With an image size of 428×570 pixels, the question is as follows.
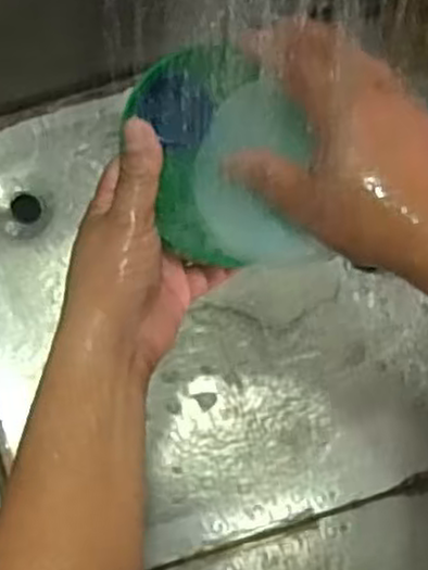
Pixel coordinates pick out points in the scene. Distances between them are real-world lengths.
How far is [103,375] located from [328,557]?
0.51 metres

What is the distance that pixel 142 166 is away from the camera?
0.41 metres

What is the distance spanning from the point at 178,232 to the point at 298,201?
0.07 metres

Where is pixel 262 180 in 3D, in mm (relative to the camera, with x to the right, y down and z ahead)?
(26, -54, 426)

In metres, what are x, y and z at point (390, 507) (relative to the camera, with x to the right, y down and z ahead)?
(0.187, 0.237, 0.823)

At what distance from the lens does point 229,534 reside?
81.0cm

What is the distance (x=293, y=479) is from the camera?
2.687 feet

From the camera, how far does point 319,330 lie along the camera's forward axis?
84.0 cm

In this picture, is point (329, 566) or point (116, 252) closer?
point (116, 252)

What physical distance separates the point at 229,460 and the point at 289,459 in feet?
0.21

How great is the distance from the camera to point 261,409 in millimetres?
825

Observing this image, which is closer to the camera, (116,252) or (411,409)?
(116,252)

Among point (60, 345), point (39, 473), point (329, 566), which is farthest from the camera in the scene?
point (329, 566)

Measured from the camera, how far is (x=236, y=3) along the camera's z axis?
2.043ft

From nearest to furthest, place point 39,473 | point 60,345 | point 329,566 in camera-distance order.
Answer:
point 39,473
point 60,345
point 329,566

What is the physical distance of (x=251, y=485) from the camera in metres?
0.81

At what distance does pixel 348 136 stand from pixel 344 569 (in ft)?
1.83

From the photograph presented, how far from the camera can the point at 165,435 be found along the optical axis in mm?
823

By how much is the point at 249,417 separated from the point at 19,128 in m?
0.39

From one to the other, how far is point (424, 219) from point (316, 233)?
0.06 metres

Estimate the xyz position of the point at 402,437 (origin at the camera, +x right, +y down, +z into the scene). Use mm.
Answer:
(201, 163, 832)

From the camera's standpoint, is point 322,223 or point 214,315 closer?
point 322,223

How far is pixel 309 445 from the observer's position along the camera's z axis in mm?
826
